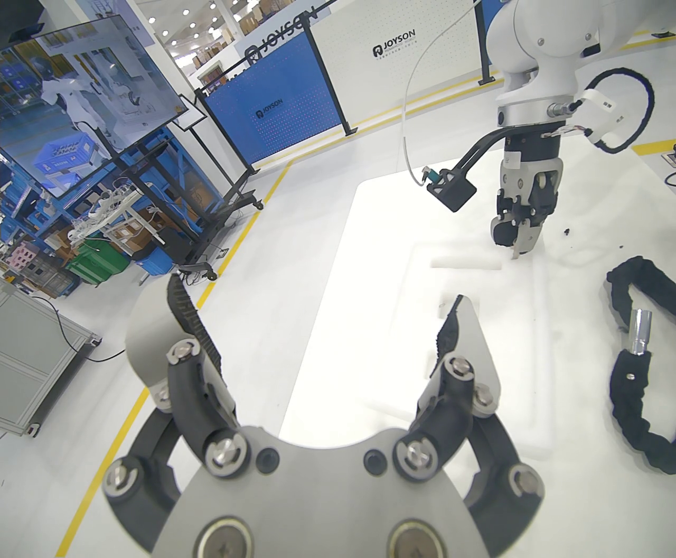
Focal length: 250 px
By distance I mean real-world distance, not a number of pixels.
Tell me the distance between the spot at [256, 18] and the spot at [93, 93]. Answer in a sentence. A straight line from the spot at [256, 18] to the spot at [93, 93] would be 1.9 meters long.
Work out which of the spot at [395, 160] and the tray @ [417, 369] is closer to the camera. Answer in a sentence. Comparing the spot at [395, 160] with the tray @ [417, 369], the nearer to the camera is the tray @ [417, 369].
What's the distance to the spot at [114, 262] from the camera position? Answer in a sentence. The camera is separated from the spot at [114, 262] by 3.4 meters.
